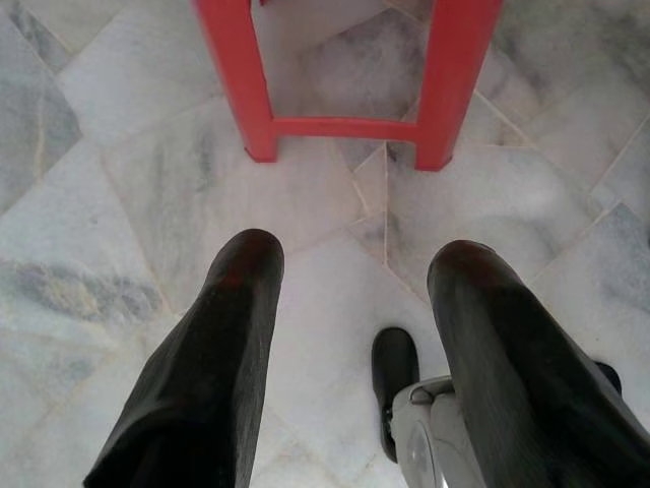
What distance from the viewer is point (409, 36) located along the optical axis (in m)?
0.685

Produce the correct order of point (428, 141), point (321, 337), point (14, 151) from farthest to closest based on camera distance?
point (14, 151) → point (321, 337) → point (428, 141)

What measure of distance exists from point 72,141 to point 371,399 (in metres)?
0.661

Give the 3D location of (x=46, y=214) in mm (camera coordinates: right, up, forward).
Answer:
(-479, 48, 698)

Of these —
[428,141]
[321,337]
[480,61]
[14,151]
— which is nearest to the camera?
[480,61]

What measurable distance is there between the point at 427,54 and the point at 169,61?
1.676 feet

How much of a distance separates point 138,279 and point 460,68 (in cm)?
56.4

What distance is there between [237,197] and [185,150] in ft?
0.404

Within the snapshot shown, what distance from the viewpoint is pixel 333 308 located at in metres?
0.641

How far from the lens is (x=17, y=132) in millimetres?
723

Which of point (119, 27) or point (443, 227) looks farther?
point (119, 27)

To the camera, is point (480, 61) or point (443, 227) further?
point (443, 227)

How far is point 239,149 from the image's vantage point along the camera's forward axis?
0.684m

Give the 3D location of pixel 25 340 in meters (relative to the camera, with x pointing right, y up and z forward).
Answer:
(-0.494, -0.162, 0.672)

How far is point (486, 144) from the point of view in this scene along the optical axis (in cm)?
65.9

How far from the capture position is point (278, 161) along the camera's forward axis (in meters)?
0.676

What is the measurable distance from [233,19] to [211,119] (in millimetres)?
350

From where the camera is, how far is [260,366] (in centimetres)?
8.0

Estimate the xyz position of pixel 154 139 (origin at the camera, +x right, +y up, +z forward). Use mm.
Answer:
(-293, 174, 699)

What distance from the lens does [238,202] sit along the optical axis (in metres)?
0.673

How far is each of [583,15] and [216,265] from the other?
0.831 meters

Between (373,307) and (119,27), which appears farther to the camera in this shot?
(119,27)

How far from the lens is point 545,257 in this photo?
0.633 meters
